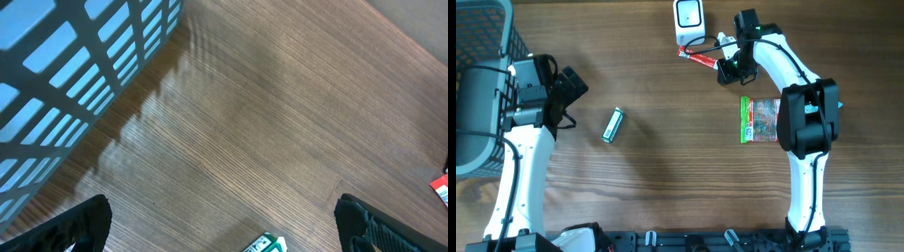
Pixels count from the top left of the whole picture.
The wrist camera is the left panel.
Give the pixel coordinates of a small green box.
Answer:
(266,244)

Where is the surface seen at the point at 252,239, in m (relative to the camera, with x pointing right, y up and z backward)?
(0.032, -0.133, -0.266)

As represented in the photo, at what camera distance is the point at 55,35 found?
101 millimetres

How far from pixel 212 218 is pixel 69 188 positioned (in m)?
0.157

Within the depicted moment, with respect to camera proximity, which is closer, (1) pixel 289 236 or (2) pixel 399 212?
(1) pixel 289 236

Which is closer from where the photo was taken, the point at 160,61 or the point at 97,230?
the point at 97,230

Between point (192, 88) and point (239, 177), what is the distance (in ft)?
0.413

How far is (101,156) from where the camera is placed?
0.252 metres

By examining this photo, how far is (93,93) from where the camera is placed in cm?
17.5

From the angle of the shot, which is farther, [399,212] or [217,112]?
[399,212]

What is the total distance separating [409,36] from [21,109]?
511 mm

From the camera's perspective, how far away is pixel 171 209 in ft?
0.838

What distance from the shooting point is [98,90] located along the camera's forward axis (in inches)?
7.08

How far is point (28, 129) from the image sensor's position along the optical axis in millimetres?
127

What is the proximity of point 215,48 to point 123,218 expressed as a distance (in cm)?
23.3

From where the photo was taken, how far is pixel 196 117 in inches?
11.08

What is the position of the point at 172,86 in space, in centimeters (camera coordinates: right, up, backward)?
(-6.5, 5.0, -28.3)

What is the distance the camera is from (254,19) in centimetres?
32.6
